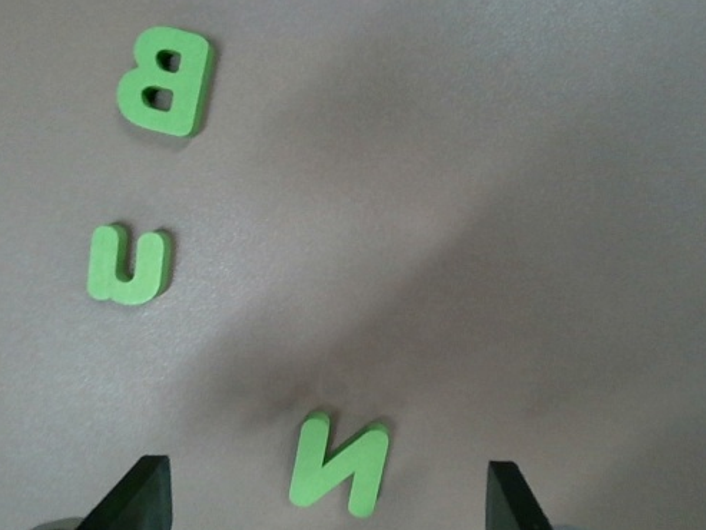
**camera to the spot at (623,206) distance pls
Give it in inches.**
7.2 inches

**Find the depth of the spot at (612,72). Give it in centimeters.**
17.9 centimeters

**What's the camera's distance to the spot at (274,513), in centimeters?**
19.3 centimeters

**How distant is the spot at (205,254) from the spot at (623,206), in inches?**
5.5 inches

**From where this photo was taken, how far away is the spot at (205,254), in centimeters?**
18.4 centimeters

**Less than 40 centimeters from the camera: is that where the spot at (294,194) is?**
yes

